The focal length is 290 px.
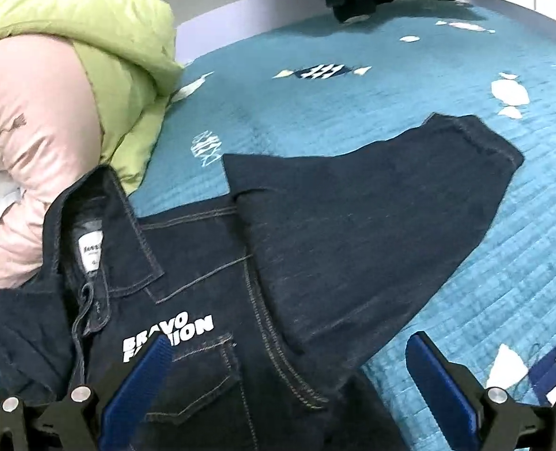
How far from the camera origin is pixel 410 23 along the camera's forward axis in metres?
0.56

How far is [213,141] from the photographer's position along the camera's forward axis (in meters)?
0.40

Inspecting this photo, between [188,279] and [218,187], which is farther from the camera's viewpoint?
[218,187]

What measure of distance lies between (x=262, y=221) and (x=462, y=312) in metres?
0.16

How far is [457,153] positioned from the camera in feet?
0.82

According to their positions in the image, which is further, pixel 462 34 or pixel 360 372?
pixel 462 34

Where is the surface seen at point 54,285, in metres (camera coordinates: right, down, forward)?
(-0.273, 0.064, 0.273)

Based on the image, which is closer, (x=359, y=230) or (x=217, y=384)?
(x=217, y=384)

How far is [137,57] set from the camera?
37.6cm

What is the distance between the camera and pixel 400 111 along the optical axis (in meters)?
0.33

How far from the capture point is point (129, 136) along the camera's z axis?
0.41 m

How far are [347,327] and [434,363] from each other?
0.315ft

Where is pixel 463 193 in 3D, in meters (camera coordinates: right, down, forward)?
(0.165, -0.033, 0.223)

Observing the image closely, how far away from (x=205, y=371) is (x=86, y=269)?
0.21m

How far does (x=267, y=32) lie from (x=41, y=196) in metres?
0.78

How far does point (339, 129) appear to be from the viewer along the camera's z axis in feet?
1.10

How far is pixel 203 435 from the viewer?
16.0 centimetres

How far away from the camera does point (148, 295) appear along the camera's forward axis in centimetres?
25.8

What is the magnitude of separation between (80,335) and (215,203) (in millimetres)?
204

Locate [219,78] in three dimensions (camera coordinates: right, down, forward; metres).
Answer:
(-0.131, -0.333, 0.585)

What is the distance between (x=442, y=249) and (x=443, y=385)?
0.502ft

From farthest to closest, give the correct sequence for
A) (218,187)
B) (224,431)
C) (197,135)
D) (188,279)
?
(197,135) → (218,187) → (188,279) → (224,431)

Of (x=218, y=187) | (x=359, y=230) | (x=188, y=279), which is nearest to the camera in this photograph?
(x=359, y=230)
